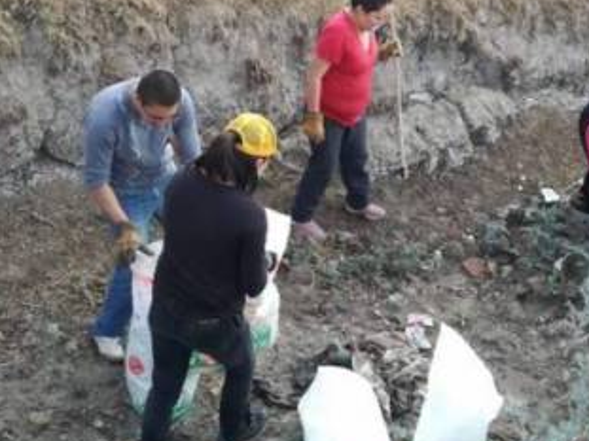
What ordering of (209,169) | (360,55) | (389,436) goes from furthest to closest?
(360,55)
(389,436)
(209,169)

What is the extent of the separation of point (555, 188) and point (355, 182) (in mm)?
1467

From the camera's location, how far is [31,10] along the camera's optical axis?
5.10 metres

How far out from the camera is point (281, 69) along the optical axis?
224 inches

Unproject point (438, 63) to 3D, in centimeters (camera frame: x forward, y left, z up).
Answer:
(625, -88, 96)

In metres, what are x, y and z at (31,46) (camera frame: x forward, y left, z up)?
(5.11, 1.26, 0.84)

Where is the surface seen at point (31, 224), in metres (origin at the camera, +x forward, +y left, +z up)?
(5.08, 1.24, -0.02)

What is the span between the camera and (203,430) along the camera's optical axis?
13.7ft

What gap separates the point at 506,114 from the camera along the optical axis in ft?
21.1

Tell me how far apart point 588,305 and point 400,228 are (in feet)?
4.23

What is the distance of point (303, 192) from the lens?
5237 mm

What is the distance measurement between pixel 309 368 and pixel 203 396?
1.54 feet

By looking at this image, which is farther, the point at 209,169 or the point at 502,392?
the point at 502,392

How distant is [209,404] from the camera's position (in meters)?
4.31

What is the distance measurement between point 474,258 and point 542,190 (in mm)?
877

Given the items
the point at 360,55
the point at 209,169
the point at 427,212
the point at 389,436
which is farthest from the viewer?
the point at 427,212

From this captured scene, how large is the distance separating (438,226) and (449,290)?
587mm

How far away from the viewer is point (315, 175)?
5170 millimetres

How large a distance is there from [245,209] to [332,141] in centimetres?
191

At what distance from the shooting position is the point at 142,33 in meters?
5.29

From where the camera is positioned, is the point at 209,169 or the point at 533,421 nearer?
the point at 209,169

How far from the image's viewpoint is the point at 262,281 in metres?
3.40

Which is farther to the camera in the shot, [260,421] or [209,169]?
[260,421]
